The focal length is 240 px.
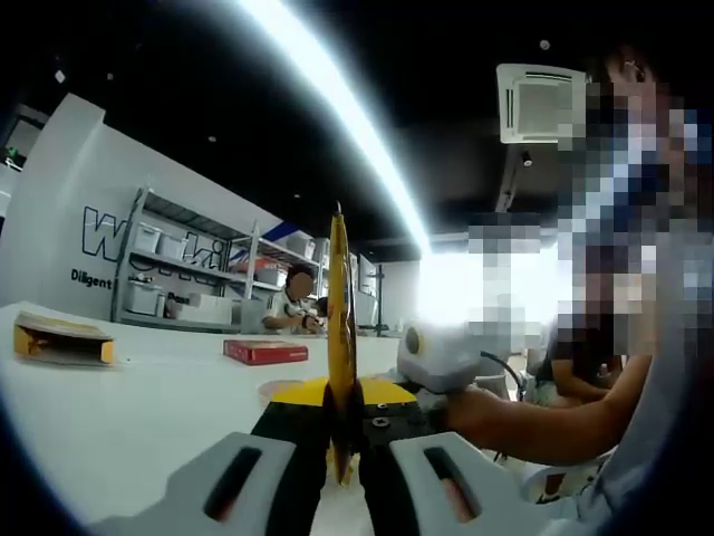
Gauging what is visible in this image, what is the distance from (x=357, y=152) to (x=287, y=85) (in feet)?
3.871

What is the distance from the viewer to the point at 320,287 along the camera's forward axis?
12.686 feet

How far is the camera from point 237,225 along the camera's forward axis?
10.359 ft

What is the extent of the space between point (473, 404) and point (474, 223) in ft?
15.578

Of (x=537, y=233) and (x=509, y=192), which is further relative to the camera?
(x=537, y=233)

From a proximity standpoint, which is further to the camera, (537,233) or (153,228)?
(537,233)

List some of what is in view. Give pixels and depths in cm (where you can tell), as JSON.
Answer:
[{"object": "table", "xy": [134, 413]}, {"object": "yellow coffee pouch", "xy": [339, 324], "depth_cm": 10.5}, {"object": "red box", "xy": [266, 350], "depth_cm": 60.3}, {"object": "person", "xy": [295, 302], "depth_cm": 197.2}]

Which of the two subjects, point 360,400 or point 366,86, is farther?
point 366,86

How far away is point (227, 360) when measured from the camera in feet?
1.849

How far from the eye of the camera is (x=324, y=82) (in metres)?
1.355

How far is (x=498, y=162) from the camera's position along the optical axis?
7.652 feet

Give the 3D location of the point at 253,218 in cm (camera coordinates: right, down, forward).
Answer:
(-152.7, -82.6, 347.7)

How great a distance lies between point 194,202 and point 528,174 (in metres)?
4.526

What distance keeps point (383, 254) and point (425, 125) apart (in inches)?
148.47

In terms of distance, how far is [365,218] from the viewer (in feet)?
13.566

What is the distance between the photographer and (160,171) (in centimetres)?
192.9

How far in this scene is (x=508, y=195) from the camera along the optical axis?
3048 millimetres

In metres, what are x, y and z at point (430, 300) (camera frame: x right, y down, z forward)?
(1.692, 0.647, 4.706)
